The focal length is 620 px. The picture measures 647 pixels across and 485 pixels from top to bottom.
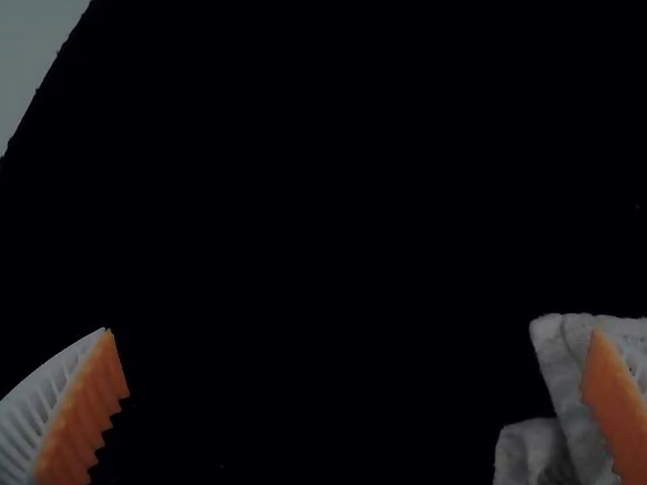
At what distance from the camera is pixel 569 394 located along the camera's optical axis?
158mm

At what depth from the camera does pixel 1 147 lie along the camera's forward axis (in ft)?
1.023

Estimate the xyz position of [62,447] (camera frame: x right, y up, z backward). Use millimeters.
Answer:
(-47, -36, -94)

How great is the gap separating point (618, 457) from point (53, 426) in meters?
0.106

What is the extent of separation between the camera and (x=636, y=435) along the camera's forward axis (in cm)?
9.3

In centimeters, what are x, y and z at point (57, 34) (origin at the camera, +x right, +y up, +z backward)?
(-19.4, 14.8, -37.2)

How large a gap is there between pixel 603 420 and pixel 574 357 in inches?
2.79

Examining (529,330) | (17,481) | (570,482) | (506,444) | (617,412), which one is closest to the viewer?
(17,481)

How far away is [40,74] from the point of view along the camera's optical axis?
34.6cm

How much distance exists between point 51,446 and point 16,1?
1.507 feet

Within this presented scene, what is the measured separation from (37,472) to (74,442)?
16 millimetres

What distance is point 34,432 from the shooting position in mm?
90

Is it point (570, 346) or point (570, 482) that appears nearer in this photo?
point (570, 482)

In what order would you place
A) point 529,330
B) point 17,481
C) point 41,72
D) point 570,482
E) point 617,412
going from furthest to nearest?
1. point 41,72
2. point 529,330
3. point 570,482
4. point 617,412
5. point 17,481

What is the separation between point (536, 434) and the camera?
0.499ft

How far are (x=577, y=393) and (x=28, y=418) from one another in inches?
5.56

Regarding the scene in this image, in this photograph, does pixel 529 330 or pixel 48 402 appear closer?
pixel 48 402

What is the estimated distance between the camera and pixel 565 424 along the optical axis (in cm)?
14.8

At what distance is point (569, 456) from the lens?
143 mm

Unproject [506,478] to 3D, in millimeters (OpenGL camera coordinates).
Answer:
(55, -72, -167)

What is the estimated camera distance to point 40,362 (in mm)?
219

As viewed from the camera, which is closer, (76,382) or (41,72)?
(76,382)
